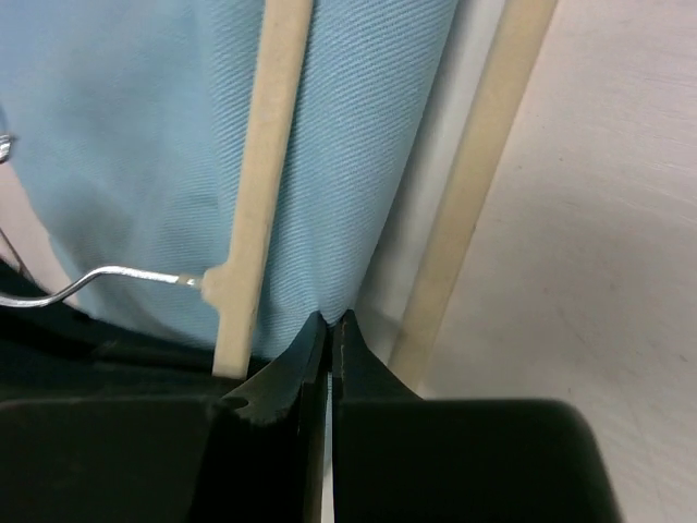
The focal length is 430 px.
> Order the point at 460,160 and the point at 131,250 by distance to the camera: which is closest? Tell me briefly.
Looks like the point at 460,160.
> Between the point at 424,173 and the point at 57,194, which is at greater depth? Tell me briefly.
That's the point at 57,194.
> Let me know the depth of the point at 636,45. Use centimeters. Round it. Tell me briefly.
Roughly 10 cm from the viewpoint.
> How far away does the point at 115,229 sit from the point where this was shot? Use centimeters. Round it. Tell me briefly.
Depth: 21 cm.
